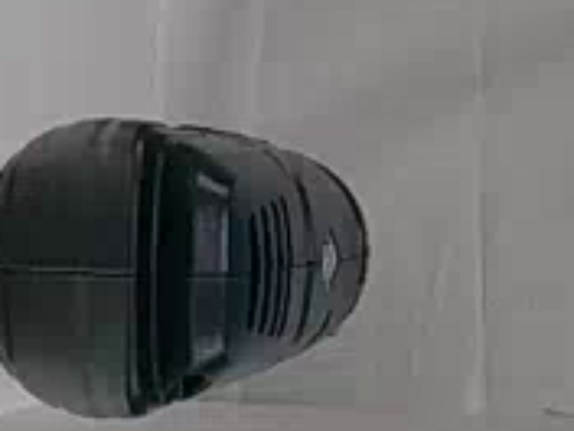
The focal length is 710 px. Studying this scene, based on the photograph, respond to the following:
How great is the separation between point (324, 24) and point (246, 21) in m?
0.10

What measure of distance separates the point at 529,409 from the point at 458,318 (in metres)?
0.13

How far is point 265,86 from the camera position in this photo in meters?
0.91

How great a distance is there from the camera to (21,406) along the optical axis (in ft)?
1.37

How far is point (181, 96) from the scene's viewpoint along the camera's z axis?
90.2cm

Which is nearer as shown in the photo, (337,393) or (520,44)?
(337,393)

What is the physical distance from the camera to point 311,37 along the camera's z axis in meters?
0.93

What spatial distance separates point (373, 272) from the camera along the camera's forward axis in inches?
34.15

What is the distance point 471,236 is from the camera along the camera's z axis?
88.1 cm

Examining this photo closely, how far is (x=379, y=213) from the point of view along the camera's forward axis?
883 mm

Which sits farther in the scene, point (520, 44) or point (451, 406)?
point (520, 44)

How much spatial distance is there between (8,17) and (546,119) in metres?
0.70

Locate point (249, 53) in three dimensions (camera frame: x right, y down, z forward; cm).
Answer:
(-5.1, -20.8, 91.9)

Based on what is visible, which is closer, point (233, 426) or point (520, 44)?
point (233, 426)

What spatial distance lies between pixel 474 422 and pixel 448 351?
1.335ft

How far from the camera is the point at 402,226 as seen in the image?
34.67 inches

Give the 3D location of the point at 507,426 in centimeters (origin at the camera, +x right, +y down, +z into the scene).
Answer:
(13.3, 12.9, 43.9)

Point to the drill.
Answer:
(92, 262)
